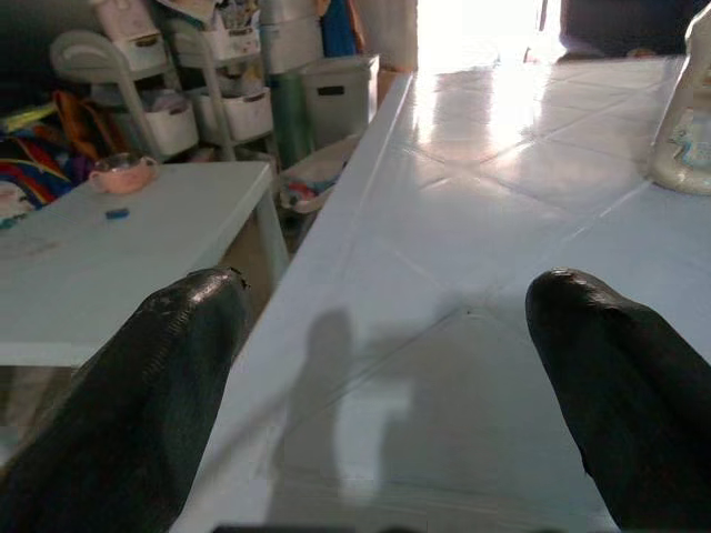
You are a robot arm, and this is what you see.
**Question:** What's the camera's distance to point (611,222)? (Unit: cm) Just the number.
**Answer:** 26.1

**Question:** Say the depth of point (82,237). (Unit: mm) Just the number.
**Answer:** 877

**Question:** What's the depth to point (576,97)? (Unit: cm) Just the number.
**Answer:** 52.5

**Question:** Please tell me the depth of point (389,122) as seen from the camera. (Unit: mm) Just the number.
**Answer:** 488

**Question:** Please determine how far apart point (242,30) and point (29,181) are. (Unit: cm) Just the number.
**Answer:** 78.2

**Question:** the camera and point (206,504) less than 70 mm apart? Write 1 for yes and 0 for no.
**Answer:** 0

